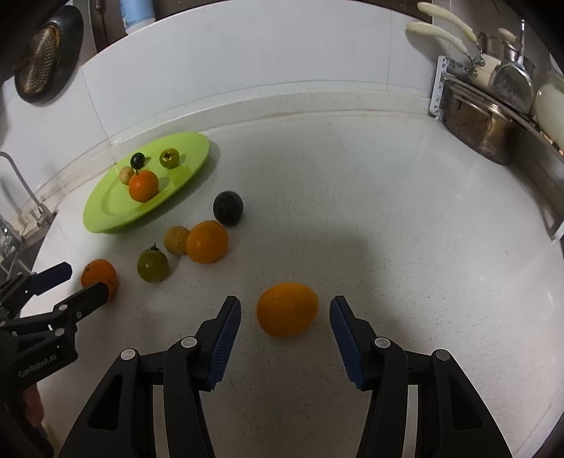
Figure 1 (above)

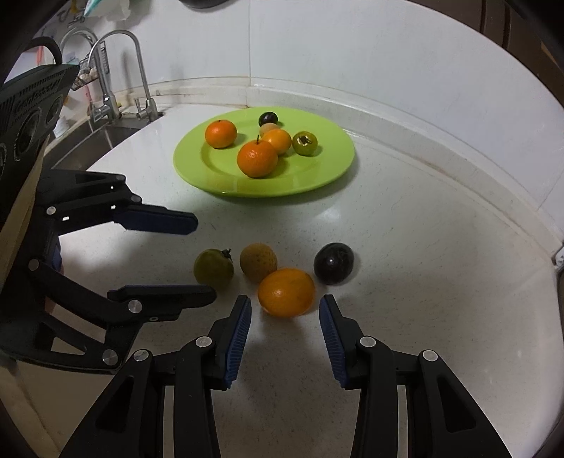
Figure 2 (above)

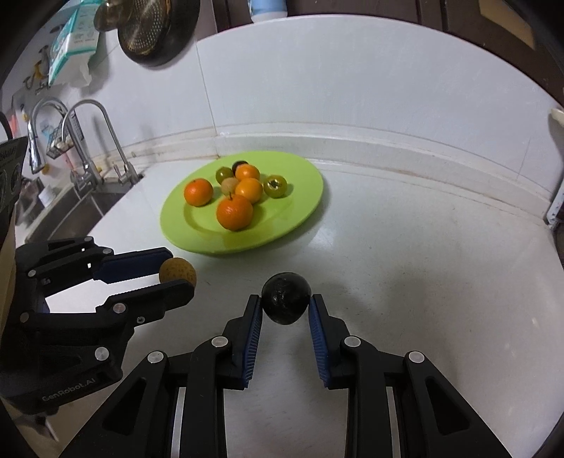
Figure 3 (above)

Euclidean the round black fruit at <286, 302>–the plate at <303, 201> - 156 millimeters
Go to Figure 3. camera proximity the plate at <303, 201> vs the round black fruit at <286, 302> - the round black fruit
